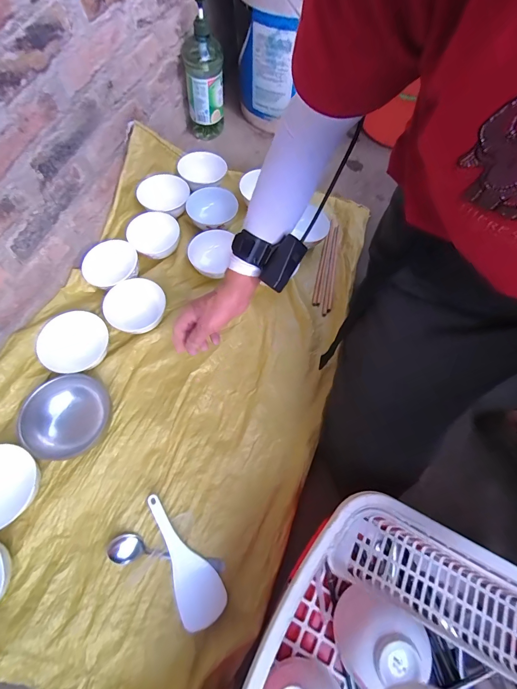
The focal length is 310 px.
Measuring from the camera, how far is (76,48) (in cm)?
48.2

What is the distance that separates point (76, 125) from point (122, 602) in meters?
0.760

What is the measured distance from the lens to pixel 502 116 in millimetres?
151

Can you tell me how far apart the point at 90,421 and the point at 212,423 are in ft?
0.659

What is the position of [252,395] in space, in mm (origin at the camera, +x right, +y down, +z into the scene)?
(-12, 94, 564)

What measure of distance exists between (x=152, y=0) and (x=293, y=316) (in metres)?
0.667

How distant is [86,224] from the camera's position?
618mm

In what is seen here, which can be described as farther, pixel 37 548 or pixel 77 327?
pixel 77 327

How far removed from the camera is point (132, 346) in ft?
1.926

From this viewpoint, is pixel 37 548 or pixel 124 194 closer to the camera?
pixel 37 548

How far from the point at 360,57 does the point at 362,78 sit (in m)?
0.016

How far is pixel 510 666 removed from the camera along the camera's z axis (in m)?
0.342

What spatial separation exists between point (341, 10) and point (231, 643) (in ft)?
2.084

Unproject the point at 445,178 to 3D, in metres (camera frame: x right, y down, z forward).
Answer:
(0.129, -0.115, 0.212)

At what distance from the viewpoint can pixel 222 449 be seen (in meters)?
0.529

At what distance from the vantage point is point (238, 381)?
0.579m

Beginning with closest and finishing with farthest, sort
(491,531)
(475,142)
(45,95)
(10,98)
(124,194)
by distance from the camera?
(475,142) < (10,98) < (45,95) < (491,531) < (124,194)

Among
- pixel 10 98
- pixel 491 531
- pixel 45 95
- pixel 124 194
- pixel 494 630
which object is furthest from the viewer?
pixel 124 194

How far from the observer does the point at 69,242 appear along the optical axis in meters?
0.597

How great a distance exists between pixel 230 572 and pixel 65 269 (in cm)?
61.8

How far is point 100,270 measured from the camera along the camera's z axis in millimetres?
599

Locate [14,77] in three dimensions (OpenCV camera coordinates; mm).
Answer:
(-329, -361, 413)

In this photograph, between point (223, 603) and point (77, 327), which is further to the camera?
point (77, 327)
